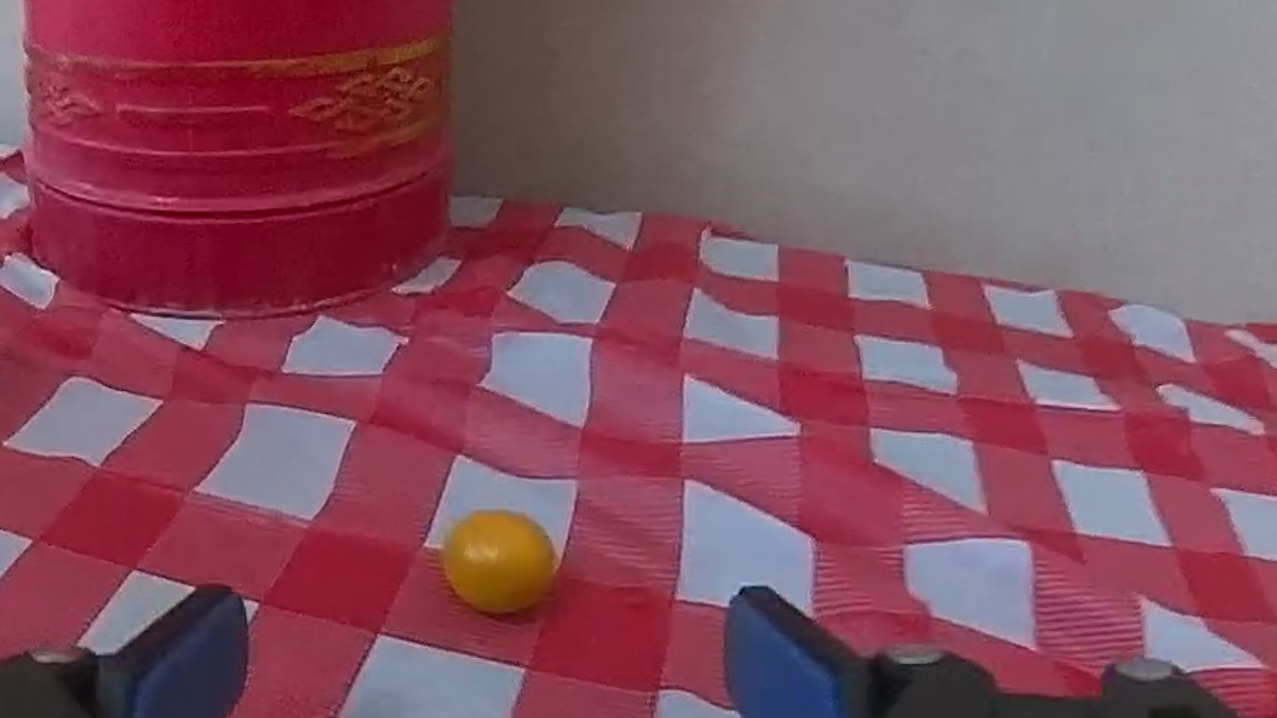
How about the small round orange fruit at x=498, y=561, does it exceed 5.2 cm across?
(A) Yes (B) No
B

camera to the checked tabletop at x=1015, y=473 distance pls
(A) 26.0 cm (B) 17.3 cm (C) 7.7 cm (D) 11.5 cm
A

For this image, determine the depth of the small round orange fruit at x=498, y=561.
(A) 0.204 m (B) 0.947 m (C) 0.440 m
A

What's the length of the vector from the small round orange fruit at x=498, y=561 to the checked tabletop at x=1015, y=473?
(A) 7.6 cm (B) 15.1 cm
B

